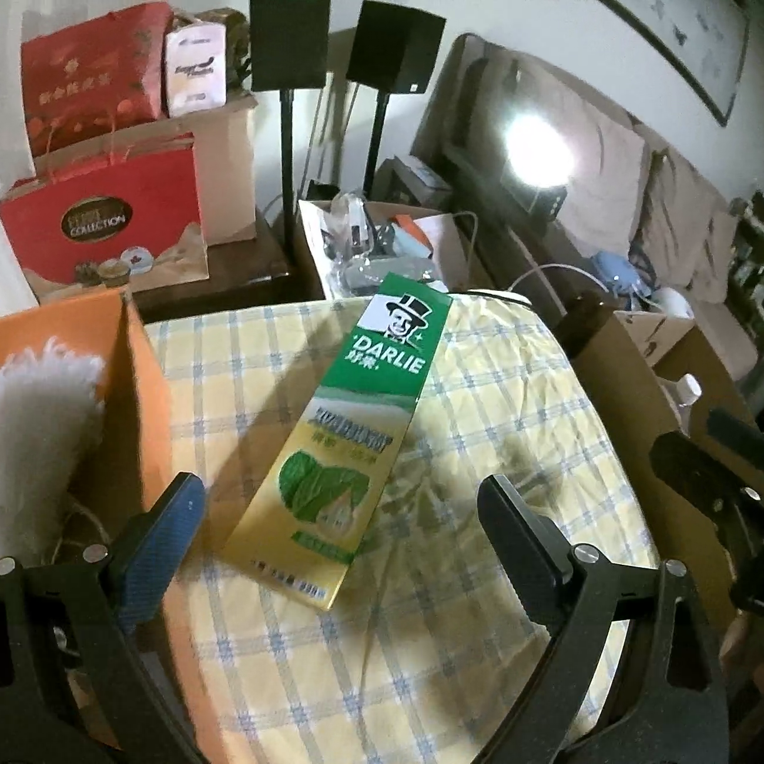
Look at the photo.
(1) quick one: does the fluffy white duster seen at <37, 422> move right or left to get to the green darlie toothpaste carton seen at <299, 534>?
Solution: right
(2) With the gripper camera view in mind, would the green darlie toothpaste carton seen at <299, 534> be wider than 0.1 meters?
Solution: no
